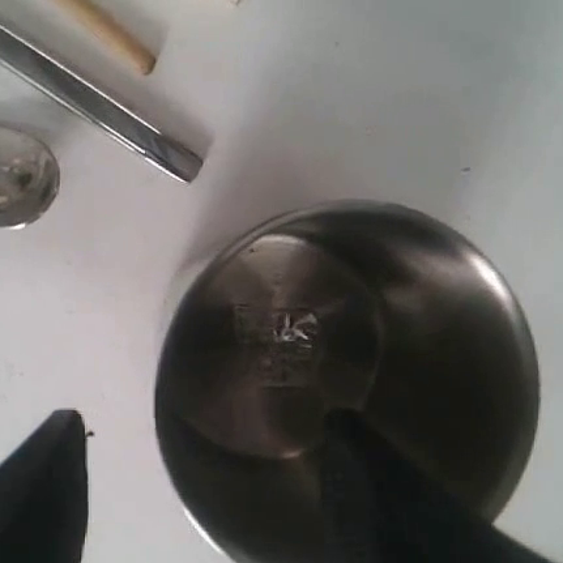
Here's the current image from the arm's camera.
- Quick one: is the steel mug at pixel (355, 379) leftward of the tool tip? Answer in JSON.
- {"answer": false}
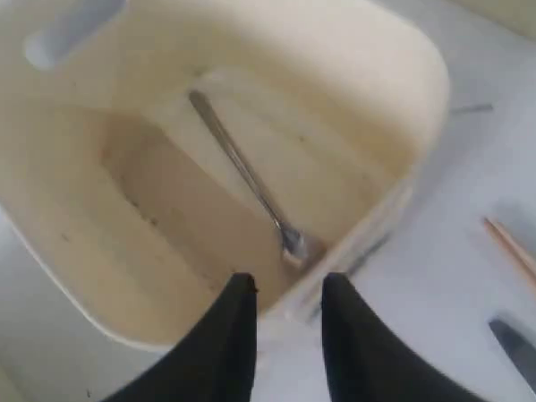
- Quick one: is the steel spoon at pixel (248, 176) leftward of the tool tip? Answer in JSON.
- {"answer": true}
